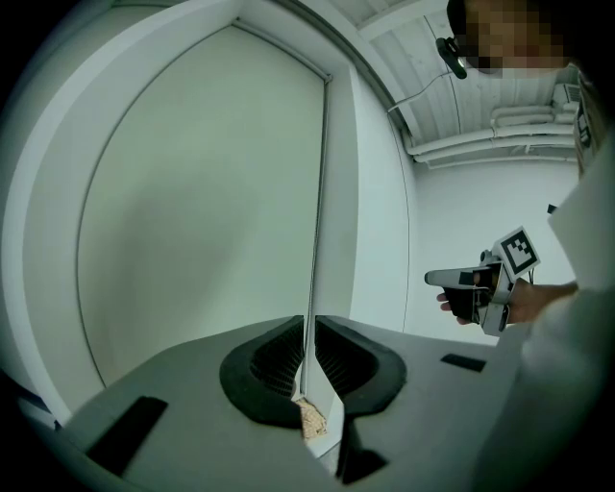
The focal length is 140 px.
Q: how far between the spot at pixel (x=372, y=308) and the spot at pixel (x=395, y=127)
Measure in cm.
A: 166.8
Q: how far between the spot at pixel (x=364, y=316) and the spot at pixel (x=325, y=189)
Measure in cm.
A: 52.5
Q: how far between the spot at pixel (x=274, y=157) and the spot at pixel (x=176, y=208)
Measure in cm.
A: 34.8
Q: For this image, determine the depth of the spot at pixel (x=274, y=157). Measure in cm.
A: 45.4
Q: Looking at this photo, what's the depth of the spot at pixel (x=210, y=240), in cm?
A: 31.7
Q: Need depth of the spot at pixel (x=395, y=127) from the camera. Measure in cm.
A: 108.8
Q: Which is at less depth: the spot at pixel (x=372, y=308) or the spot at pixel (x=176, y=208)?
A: spot at pixel (x=176, y=208)
